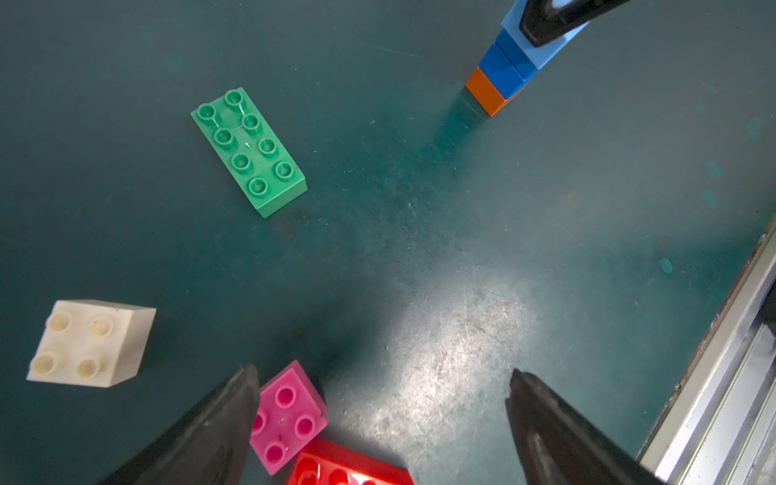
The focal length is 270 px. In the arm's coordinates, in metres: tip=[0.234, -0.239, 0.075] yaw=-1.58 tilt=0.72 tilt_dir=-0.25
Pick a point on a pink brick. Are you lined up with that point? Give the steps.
Pink brick: pixel (289, 415)
Where the gripper would land if lowered vertically: (362, 356)
Gap right in the picture ~ -0.037 m
Gap up in the picture ~ -0.020 m
Picture right, in the arm's axes = (cos(yaw), sin(yaw)) = (cos(-1.58), sin(-1.58)) = (-0.009, -1.000)
Picture up, in the arm's axes = (-sin(yaw), cos(yaw)) = (1.000, -0.009)
Move = gap right * picture right + gap up * picture up = -0.037 * (-0.009, -1.000) + (-0.020) * (1.000, -0.009) = (-0.020, 0.037) m
New position = tip + move = (0.234, -0.239) + (-0.020, 0.037) = (0.214, -0.202) m
Distance to move = sqrt((-0.020)**2 + 0.037**2) = 0.042 m
Lined up (within 0.02 m)? 0.042 >= 0.02, so no
